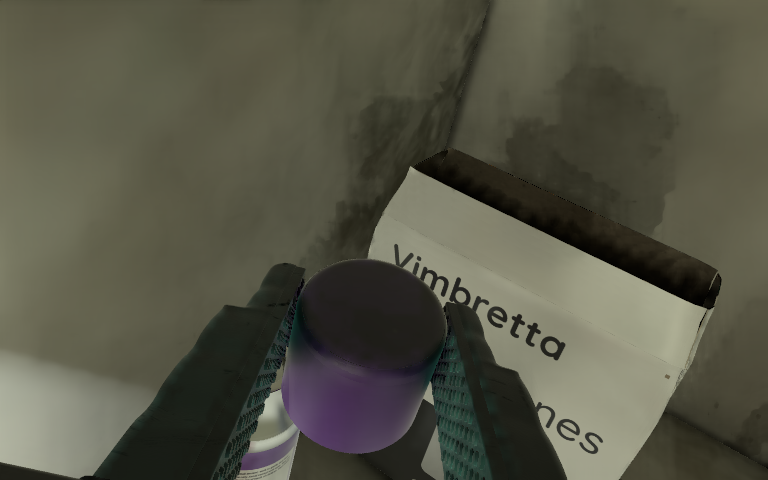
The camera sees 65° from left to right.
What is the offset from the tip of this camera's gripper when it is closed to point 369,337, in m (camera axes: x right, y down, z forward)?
(0.001, 0.001, -0.036)

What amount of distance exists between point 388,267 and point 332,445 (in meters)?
0.058

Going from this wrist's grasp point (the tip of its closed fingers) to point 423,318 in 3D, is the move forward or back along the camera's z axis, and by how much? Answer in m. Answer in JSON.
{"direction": "back", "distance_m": 0.026}

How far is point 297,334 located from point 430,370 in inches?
1.58

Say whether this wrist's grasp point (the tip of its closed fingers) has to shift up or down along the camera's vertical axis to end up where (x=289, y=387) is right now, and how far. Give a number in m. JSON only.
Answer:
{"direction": "down", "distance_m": 0.020}

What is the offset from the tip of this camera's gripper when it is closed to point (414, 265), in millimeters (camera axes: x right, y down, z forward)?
(21, -13, 101)

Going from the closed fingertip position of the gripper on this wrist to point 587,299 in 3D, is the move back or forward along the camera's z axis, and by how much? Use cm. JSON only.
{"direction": "forward", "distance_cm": 5.9}

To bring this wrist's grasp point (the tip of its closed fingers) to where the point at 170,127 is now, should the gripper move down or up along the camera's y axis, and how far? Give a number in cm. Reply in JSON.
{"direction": "up", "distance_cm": 7.1}

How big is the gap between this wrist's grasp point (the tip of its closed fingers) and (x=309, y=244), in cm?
18.6

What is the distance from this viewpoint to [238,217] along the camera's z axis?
30.9 centimetres

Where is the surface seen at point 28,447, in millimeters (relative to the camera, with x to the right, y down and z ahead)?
(-151, 88, 258)

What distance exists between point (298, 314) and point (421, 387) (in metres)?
0.042

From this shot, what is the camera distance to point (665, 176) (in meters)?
0.426

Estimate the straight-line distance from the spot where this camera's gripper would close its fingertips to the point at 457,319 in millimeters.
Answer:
33

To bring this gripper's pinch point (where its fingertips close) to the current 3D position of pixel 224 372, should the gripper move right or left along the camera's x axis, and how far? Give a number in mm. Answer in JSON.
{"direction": "left", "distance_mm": 27}

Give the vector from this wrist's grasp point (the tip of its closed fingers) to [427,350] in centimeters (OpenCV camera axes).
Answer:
(1.8, 0.5, -3.4)

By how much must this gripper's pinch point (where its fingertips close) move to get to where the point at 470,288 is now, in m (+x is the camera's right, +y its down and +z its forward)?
(0.047, -0.003, 0.087)

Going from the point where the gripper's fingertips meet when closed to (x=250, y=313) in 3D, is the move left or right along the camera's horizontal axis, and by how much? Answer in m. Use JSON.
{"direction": "left", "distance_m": 0.029}

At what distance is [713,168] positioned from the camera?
1.340 feet

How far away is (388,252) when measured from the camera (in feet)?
1.030
